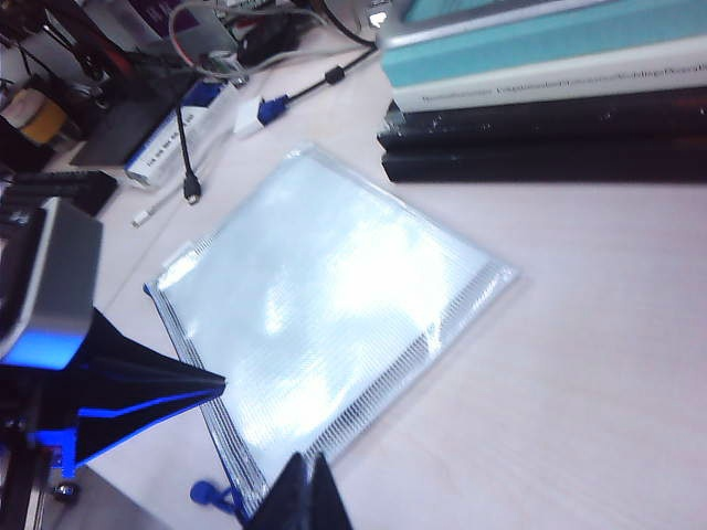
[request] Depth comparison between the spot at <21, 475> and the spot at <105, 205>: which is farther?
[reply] The spot at <105, 205>
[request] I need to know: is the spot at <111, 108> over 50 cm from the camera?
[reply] Yes
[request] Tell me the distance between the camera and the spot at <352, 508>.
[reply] About 30.2 cm
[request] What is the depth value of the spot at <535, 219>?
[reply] About 35.4 cm
